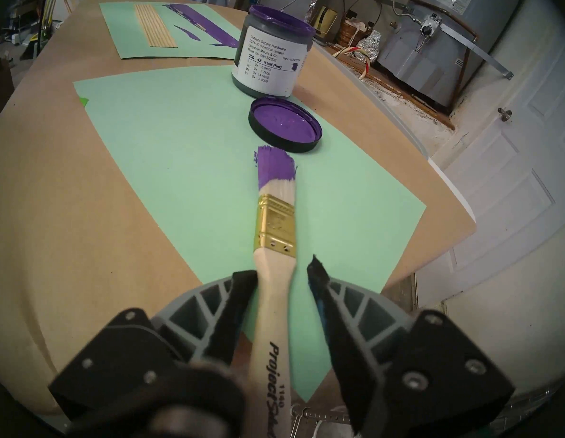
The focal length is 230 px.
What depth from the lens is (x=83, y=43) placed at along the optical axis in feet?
0.635

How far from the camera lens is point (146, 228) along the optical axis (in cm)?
11.7

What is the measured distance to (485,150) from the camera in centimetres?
105.6

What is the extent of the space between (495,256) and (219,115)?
3.598 ft

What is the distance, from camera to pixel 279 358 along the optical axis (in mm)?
92

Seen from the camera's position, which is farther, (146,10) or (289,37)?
(146,10)

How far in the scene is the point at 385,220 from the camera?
0.195 m

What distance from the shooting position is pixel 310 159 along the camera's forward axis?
0.675ft

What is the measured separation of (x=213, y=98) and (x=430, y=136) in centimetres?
160.8

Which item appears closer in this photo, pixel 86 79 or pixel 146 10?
pixel 86 79

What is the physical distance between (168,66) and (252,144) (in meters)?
0.136

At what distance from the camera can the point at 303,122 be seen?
233mm

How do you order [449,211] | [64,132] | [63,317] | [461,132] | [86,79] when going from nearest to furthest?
[63,317], [64,132], [86,79], [449,211], [461,132]

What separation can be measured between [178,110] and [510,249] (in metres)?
1.109

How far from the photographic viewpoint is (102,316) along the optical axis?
0.087m

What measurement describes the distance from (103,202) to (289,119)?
6.94 inches

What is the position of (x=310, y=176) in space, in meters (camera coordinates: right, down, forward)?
(0.024, -0.036, 0.192)

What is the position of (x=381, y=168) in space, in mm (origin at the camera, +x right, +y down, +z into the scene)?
(108, -55, 244)

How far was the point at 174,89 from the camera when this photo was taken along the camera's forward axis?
19.6 centimetres

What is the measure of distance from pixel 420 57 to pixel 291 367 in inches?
64.95

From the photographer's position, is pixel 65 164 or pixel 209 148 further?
pixel 209 148

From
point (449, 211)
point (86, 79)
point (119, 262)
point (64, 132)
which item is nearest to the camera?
point (119, 262)

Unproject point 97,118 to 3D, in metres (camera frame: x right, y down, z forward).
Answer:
(-0.134, -0.072, 0.145)
